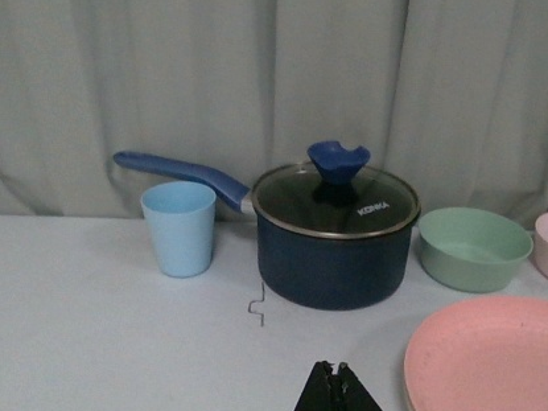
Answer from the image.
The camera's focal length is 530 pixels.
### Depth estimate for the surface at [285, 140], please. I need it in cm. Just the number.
59.1

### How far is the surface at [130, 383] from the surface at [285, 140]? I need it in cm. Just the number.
30.4

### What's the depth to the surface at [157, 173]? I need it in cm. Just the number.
59.8

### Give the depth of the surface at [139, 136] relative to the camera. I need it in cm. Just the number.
60.1

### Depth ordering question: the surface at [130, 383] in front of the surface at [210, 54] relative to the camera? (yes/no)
yes

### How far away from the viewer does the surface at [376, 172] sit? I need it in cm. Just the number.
58.2

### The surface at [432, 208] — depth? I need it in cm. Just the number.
64.1

